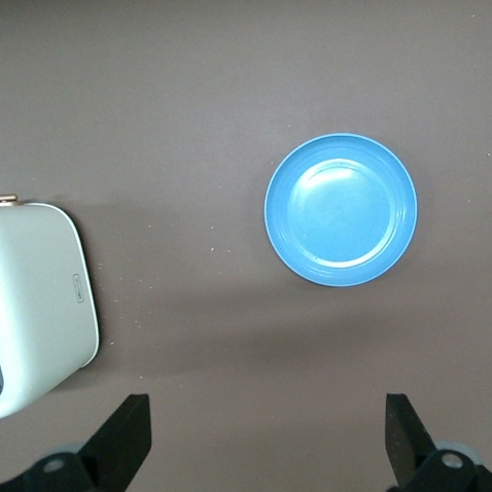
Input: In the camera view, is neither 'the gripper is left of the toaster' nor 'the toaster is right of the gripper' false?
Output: no
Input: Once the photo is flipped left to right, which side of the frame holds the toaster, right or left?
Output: right
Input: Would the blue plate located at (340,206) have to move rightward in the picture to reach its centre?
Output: no
